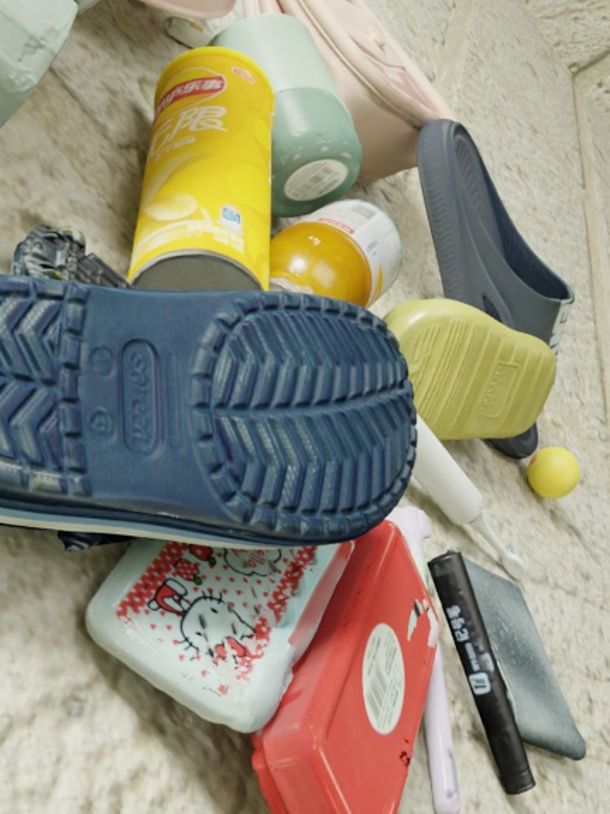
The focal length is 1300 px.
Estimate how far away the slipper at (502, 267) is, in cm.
96.8
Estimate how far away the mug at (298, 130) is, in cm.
83.9
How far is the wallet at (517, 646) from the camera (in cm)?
77.7
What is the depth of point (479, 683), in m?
0.685
